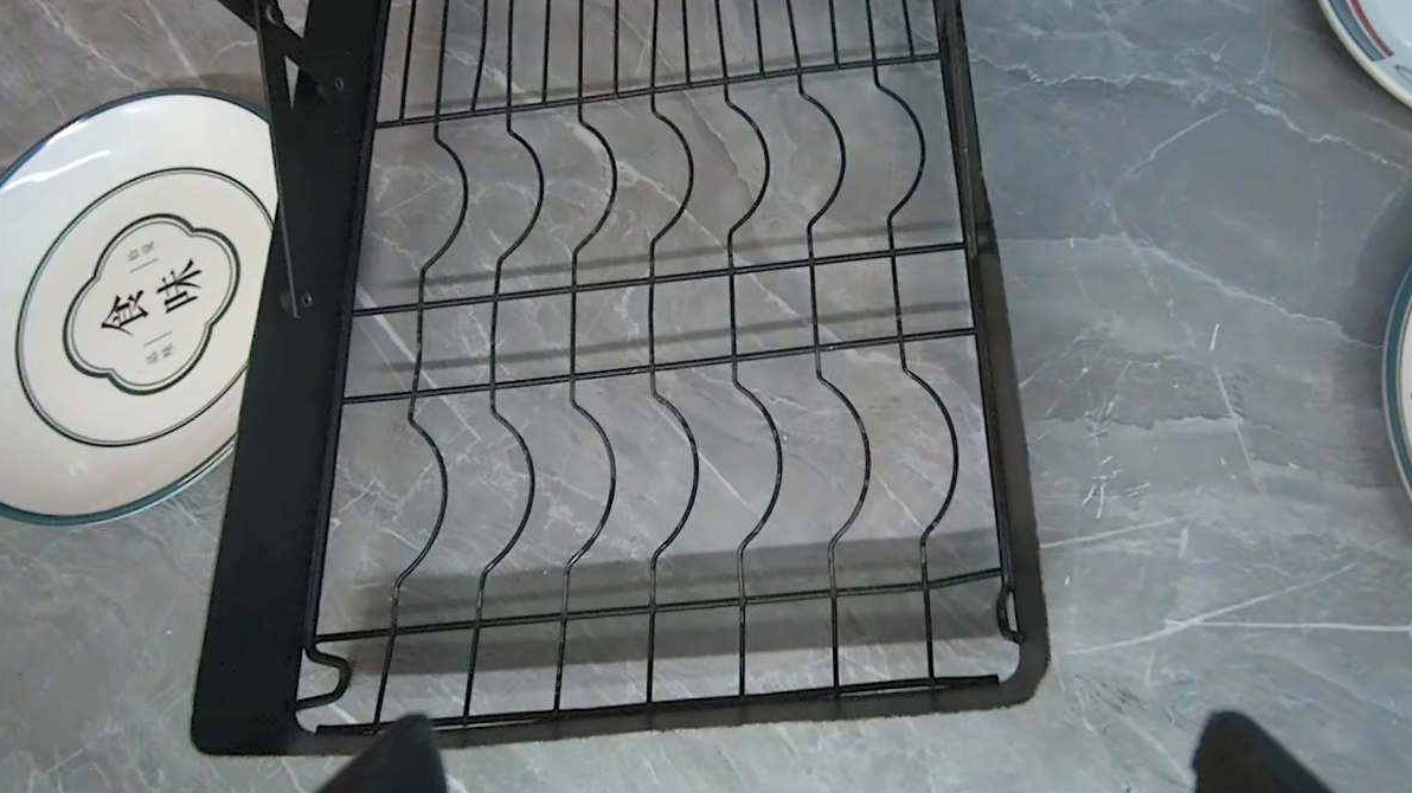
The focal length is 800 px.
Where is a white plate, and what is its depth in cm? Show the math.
Position in the image: (100, 279)
Edge pixels: (56, 522), (129, 100)
Span in pixels = √((129 − 56)² + (522 − 100)²) = 428 px
True span ≈ 19.6 cm
Depth = focal length × true span / span in pixels = 800 × 19.6 / 428 = 36.6 cm
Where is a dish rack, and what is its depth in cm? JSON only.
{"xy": [628, 472], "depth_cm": 35.1}
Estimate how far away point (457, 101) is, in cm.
41.0
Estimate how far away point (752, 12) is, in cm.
40.9
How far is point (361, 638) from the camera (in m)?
0.32
